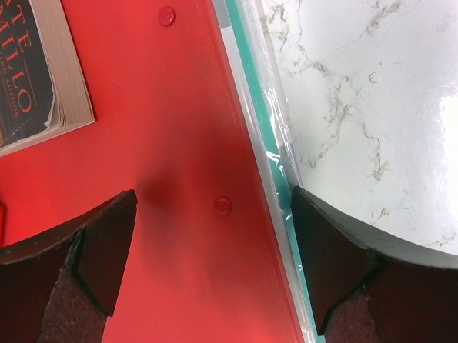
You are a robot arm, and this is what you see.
- Stitching this image onto the left end of a panorama, would the book sit nearer the stitch line than the far edge?
= no
- Going to the book and then back again, does the gripper move leftward first, in the camera's view?
= yes
- If this photo were turned upside down, which would then appear lower in it: the red plastic folder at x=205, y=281 or the book?
= the book
- If the wrist turned the camera away from the dark cover at x=8, y=85, would it be turning right or left?
= right
- Panning which way, right or left, would carry the dark cover at x=8, y=85 out of view before it ever reaches the centre?
= right
